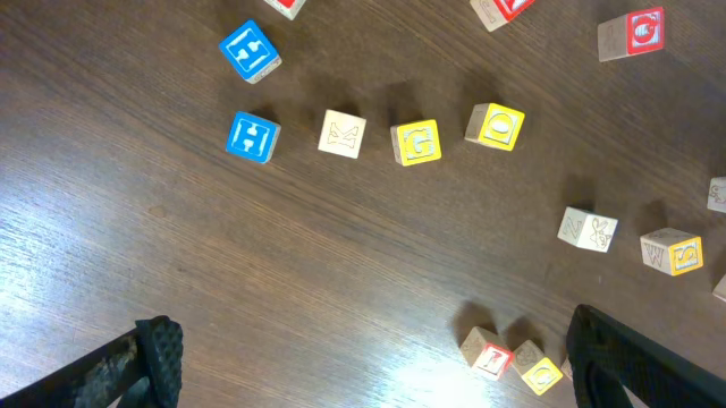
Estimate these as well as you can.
Suppose a haze effect is added that grows stronger toward the top of the picture; which of the blue-framed cube at (255,132) or the block at (247,50) looks hazier?
A) the blue-framed cube
B) the block
B
Reading the photo as a north-up map, which of the blue-framed cube at (255,132) or the block at (247,50) would you reach first when walking in from its northern edge?
A) the block
B) the blue-framed cube
A
If a hook dragged the block at (247,50) horizontally until it reached the nearer side edge of the picture, would it move right or left?
A) left
B) right
A
